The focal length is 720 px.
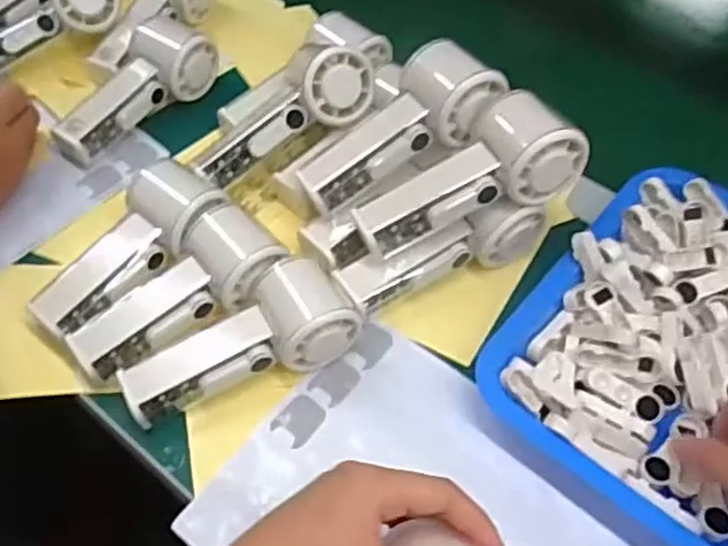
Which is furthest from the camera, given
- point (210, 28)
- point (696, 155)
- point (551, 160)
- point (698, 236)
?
point (696, 155)

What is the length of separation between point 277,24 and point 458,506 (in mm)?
523

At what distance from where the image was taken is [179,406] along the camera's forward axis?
45.6cm

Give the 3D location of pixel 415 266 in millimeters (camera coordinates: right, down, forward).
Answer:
(34, -5, 504)

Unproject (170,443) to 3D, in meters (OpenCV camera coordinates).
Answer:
(-0.124, 0.109, 0.450)

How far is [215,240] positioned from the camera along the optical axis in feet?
1.58

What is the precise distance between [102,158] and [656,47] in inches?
24.53

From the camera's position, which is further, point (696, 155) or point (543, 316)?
point (696, 155)

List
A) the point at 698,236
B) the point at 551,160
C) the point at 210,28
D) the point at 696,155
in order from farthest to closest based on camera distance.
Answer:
1. the point at 696,155
2. the point at 210,28
3. the point at 698,236
4. the point at 551,160

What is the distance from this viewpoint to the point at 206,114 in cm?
62.8

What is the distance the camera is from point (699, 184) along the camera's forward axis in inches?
21.66

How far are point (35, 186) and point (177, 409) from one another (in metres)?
0.23

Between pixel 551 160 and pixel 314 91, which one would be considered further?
pixel 314 91

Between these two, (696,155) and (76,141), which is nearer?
(76,141)

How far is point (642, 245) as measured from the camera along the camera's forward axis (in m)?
0.53

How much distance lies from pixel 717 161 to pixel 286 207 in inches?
20.62

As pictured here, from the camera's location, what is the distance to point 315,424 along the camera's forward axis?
1.499 feet

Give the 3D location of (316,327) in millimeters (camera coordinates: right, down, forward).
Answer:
(-30, 34, 446)

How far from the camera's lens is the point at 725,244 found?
0.53 meters

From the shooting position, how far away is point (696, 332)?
0.50 metres

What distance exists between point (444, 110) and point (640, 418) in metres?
0.23

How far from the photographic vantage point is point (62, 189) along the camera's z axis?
1.829 feet

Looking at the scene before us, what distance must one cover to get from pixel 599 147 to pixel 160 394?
25.06 inches
